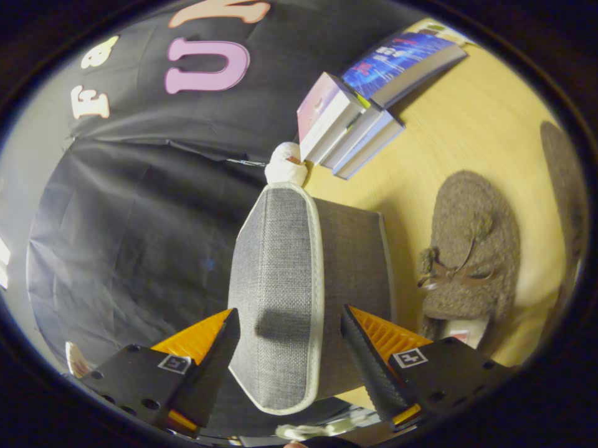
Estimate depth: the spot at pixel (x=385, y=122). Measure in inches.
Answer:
10.7 inches.
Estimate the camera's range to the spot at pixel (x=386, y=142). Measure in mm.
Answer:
313 millimetres.
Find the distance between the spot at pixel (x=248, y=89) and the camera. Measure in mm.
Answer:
591 millimetres.
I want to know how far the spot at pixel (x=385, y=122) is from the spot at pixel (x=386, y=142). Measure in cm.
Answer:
4.9 centimetres.
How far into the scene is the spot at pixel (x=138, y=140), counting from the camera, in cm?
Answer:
72.3 centimetres.
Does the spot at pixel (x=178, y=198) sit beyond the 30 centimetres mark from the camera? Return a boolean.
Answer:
True
